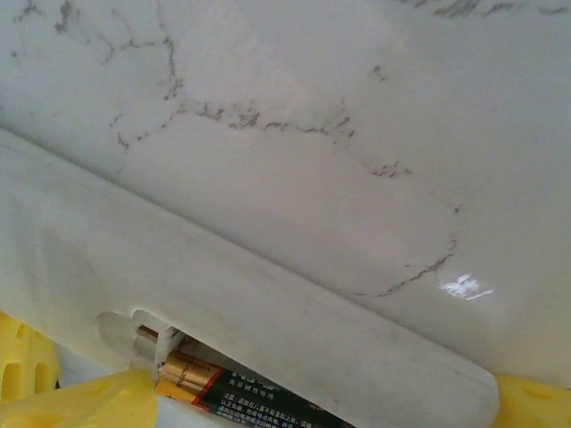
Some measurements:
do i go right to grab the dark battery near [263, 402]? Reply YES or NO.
NO

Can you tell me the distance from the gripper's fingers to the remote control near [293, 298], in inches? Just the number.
1.1

